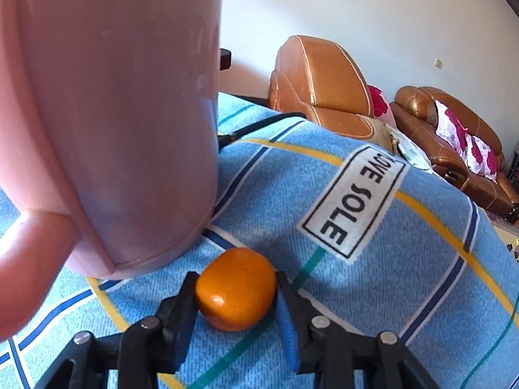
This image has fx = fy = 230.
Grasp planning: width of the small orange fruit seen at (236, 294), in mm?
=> 39 mm.
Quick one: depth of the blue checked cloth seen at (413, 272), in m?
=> 0.088 m.
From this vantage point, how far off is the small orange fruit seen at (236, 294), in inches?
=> 3.6 in.
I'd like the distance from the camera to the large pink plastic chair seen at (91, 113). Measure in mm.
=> 51 mm.
